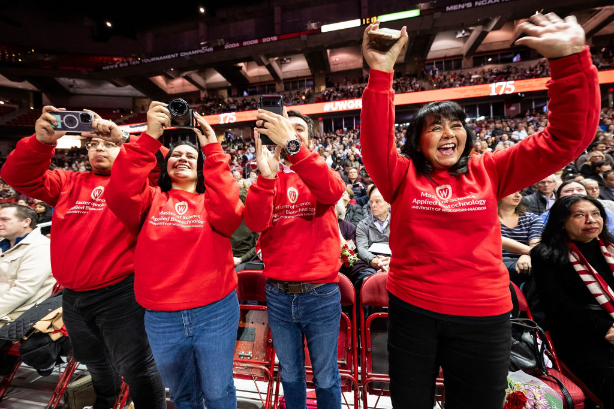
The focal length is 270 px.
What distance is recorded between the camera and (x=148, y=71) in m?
18.5

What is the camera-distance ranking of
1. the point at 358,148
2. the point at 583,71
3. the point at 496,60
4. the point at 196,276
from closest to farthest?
1. the point at 583,71
2. the point at 196,276
3. the point at 358,148
4. the point at 496,60

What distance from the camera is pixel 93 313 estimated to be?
5.00 feet

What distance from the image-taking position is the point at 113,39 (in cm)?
2066

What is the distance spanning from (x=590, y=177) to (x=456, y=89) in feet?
36.7

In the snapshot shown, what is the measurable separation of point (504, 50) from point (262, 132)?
859 inches

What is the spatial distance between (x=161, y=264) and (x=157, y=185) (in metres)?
0.56

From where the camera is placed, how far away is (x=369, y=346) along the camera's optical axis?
1.93 metres

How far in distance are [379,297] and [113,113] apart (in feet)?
87.7

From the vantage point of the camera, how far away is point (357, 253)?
115 inches

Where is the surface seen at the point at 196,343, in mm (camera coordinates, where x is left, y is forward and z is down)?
(536, 1313, 673)

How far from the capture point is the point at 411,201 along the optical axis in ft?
3.56

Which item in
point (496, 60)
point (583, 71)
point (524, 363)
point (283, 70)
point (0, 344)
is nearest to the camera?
point (583, 71)

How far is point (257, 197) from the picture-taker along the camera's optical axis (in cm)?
131

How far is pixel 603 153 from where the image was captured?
494cm

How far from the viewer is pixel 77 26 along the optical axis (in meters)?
19.9

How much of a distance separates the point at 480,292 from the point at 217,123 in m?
18.8

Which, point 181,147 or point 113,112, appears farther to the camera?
point 113,112

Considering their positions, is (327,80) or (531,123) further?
(327,80)

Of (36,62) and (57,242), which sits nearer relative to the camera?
(57,242)

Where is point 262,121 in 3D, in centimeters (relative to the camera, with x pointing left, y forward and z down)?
(19, 118, -36)

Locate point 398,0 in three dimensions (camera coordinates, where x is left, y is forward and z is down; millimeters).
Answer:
(-5340, 15828, -11887)

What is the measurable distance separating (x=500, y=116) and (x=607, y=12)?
19.3ft
